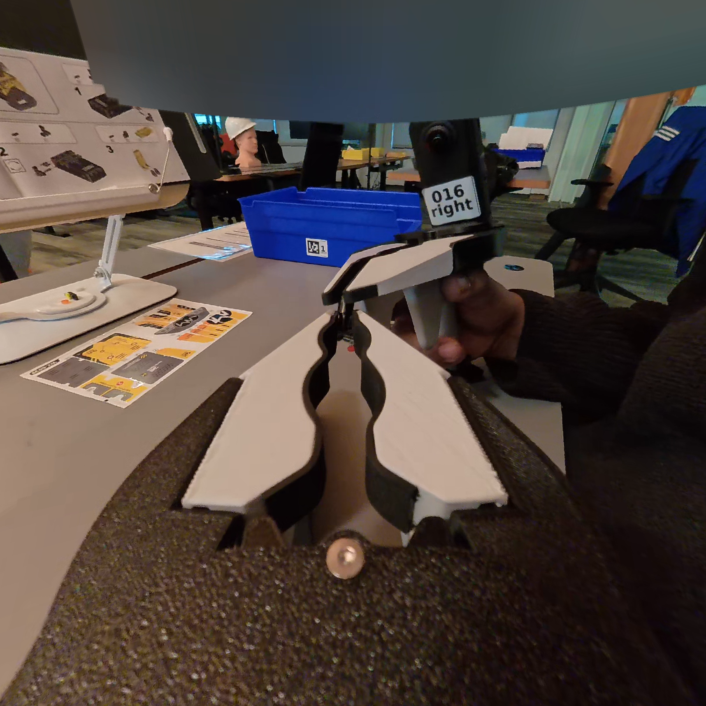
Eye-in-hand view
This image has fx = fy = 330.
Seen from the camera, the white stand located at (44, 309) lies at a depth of 0.395 m.
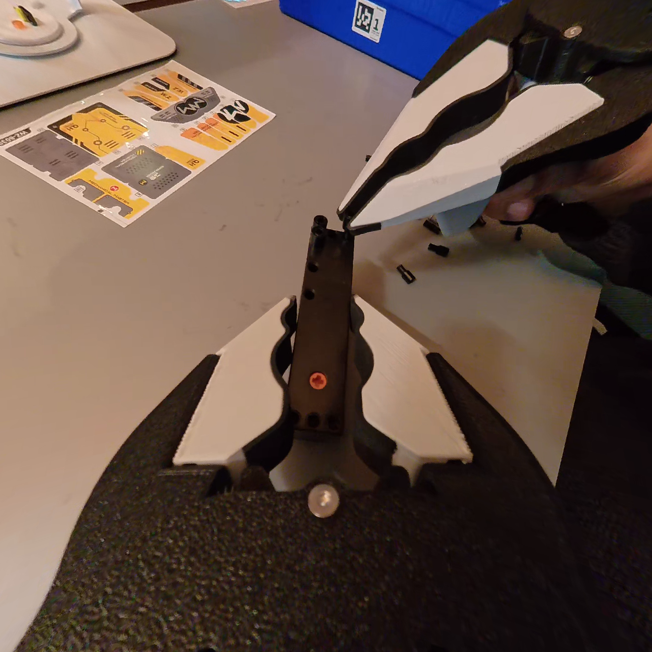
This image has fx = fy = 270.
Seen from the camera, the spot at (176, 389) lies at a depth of 0.080 m.
